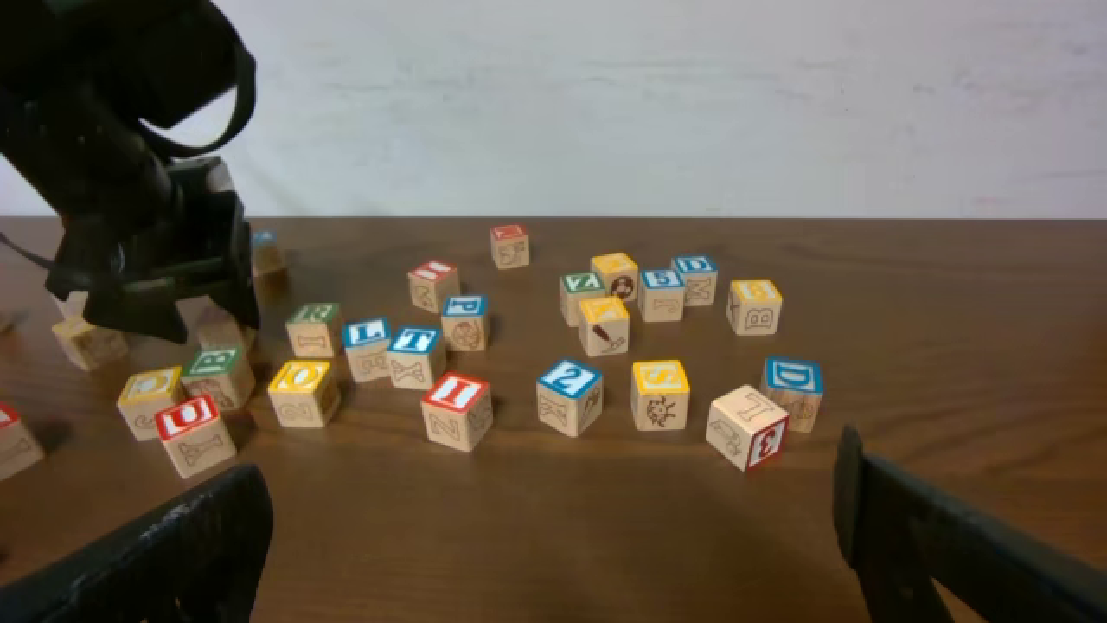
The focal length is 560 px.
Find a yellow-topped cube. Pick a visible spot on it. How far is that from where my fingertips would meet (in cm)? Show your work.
Where the fingertips would meet: at (547, 515), depth ~ 9.5 cm
Yellow-topped cube: at (659, 379), depth ~ 32.8 cm
Ahead = object depth - fingertip depth = 32.8 - 9.5 = 23.3 cm
Right of the fingertips ~ 6.5 cm
Down from the fingertips ~ 0.6 cm
Straight-line distance = sqrt(ahead**2 + right**2 + down**2) = sqrt(23.3**2 + 6.5**2 + 0.6**2) = 24.2 cm
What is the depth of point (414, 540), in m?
0.278
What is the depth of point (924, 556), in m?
0.075
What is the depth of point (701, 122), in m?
0.555
